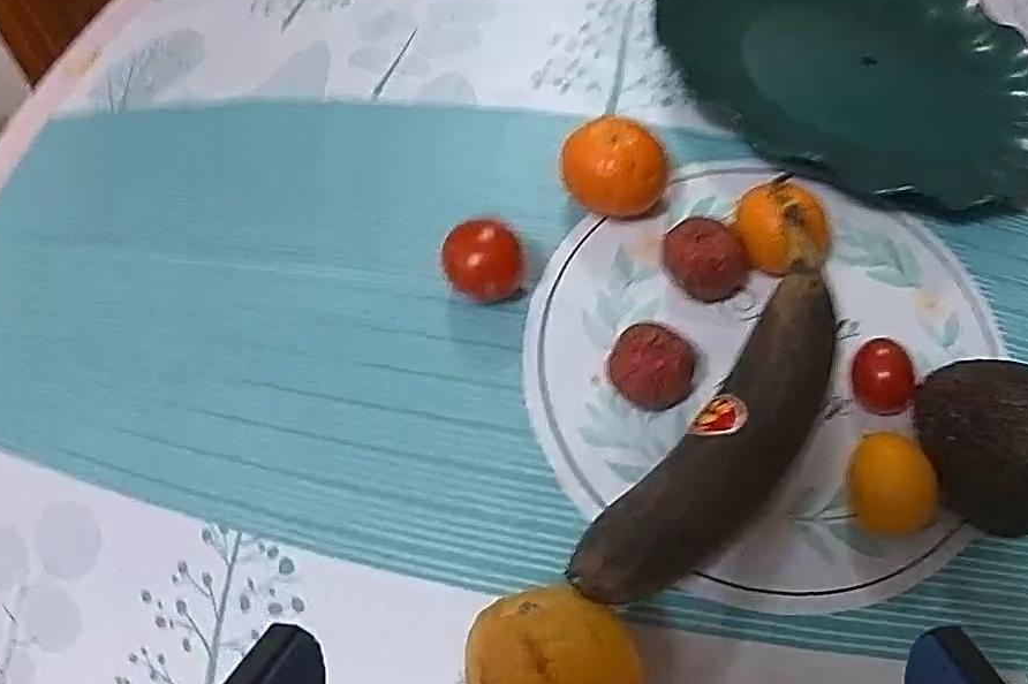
the small orange fruit near column 613, row 165 how wide
A. 1.5 centimeters
B. 4.3 centimeters
C. 2.2 centimeters
D. 3.1 centimeters
=> B. 4.3 centimeters
Estimate, in the real 3D scene, the distance from the small orange fruit near column 613, row 165 to the dark green scalloped plate near column 870, row 76.
A. 17.8 centimeters
B. 10.5 centimeters
=> A. 17.8 centimeters
In this image, which is closer: the avocado or the dark green scalloped plate?
A. the avocado
B. the dark green scalloped plate
=> A. the avocado
How far back from the lens is the small orange fruit near column 613, row 165?
A. 26.6 centimeters
B. 13.6 centimeters
=> A. 26.6 centimeters
